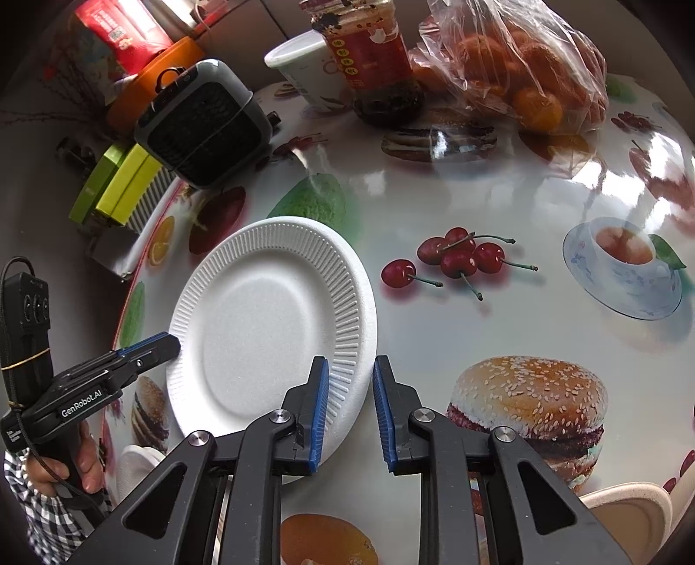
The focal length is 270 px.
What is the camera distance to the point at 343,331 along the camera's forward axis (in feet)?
0.439

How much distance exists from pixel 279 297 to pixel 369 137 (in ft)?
0.506

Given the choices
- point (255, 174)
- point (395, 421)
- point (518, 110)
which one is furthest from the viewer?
point (255, 174)

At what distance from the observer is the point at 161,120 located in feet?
0.537

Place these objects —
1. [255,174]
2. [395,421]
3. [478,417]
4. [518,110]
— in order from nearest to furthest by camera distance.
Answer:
[395,421], [478,417], [518,110], [255,174]

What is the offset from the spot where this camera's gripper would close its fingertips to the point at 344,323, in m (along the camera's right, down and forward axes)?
(-0.002, -0.023, 0.006)

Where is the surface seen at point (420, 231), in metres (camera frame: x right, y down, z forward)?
(0.044, -0.038, 0.153)

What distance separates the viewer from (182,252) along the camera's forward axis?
25.3 cm

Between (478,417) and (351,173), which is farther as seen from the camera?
(351,173)

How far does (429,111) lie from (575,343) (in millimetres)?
213

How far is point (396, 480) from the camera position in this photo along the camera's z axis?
109mm

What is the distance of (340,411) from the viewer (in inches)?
4.51

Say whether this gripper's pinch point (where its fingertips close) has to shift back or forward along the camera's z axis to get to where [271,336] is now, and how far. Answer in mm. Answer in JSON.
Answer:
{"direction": "forward", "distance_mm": 31}

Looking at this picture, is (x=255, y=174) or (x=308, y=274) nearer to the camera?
(x=308, y=274)

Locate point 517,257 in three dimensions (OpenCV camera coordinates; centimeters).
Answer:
(9.3, -2.1, 12.5)

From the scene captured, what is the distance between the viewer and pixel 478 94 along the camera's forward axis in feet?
0.464

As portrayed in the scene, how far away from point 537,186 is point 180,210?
385 mm

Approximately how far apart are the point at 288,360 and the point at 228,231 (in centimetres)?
14.5

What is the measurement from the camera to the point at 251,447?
61 mm

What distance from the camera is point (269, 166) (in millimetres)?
242

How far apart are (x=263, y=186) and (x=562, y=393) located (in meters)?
0.276

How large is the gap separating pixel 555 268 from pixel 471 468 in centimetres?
11.3

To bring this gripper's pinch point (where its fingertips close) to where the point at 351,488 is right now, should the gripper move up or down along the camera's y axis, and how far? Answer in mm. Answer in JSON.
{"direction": "down", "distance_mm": 65}

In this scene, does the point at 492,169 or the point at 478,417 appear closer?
the point at 478,417

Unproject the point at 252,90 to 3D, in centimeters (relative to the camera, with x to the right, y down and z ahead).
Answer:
(-21.4, -46.2, 44.4)

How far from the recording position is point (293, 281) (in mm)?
165

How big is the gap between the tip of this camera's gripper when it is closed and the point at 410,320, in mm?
41
